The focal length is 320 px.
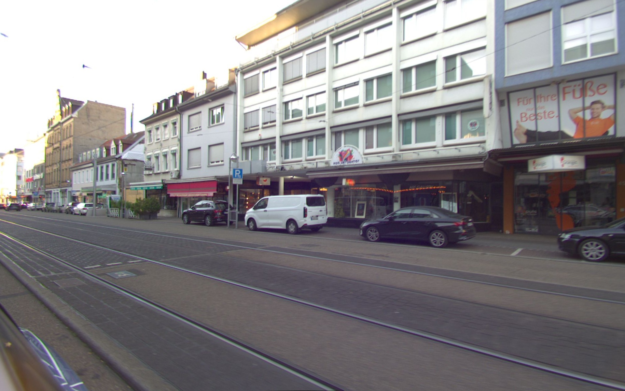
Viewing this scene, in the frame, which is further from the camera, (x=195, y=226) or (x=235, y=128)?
(x=235, y=128)

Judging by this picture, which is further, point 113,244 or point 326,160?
point 326,160

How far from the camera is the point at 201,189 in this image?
26642mm

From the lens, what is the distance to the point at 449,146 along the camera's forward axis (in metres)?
15.7

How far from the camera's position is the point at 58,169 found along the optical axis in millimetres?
63342

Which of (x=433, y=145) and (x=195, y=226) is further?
(x=195, y=226)

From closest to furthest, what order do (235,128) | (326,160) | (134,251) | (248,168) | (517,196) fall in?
(134,251), (517,196), (326,160), (248,168), (235,128)

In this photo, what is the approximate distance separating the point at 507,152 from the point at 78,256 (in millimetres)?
15204

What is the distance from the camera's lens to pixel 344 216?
65.4ft

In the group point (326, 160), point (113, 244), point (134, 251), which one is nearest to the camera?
point (134, 251)

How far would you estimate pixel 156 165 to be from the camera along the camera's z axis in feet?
118

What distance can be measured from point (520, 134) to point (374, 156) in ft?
22.4

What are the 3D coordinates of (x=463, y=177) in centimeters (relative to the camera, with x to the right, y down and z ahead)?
(738, -77, 1535)

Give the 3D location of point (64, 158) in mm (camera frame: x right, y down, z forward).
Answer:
(-46592, -6729, 62144)

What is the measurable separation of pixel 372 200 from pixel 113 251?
18283 millimetres

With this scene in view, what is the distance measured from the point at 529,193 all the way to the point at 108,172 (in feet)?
163

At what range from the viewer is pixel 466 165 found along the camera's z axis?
13469 millimetres

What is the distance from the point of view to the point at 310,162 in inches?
811

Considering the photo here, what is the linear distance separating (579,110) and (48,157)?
87567 mm

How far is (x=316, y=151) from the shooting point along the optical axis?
21.3 meters

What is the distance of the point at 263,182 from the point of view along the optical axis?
22750 millimetres

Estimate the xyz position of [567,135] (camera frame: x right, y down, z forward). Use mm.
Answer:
(10977, -2427, 13728)

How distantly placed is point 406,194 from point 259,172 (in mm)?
10715
